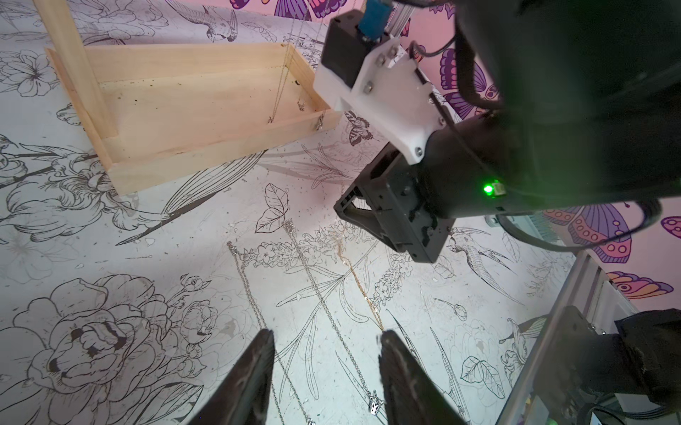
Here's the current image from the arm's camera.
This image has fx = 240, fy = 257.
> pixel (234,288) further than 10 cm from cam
yes
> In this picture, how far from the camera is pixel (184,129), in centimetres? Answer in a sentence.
The depth of pixel (184,129) is 29.0 cm.
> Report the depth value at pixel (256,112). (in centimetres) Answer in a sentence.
The distance from the camera to pixel (256,112) is 34.7 cm.
